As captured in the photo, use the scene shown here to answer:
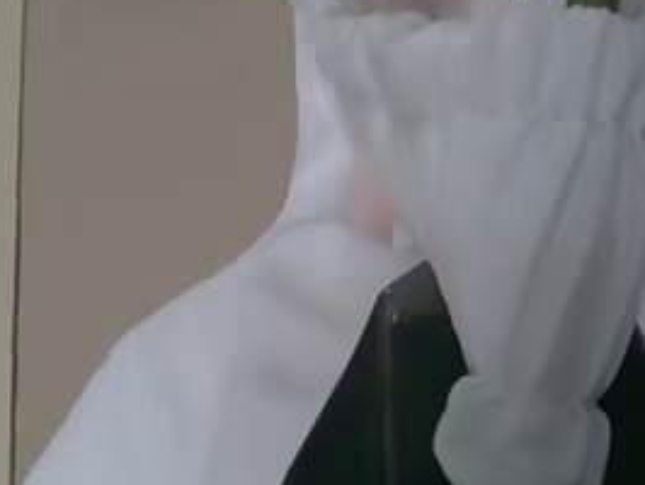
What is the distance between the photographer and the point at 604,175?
0.197 feet

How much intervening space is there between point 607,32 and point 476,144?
0.037ft

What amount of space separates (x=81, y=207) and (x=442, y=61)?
0.280m

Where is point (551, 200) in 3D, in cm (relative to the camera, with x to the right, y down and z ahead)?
(1.4, -0.3, 5.9)

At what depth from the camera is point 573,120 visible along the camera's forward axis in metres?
0.060

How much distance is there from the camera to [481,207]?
0.061m

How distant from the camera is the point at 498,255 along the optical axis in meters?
0.060

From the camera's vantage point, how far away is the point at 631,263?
0.204ft

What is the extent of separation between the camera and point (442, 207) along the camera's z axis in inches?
2.52

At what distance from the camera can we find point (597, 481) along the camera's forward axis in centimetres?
5.9

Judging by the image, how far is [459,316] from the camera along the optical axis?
0.206 feet

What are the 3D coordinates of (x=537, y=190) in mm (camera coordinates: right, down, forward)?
(14, -3, 60)

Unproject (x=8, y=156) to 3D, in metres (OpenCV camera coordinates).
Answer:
(-0.114, -0.032, 0.360)

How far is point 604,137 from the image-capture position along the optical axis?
6.0cm
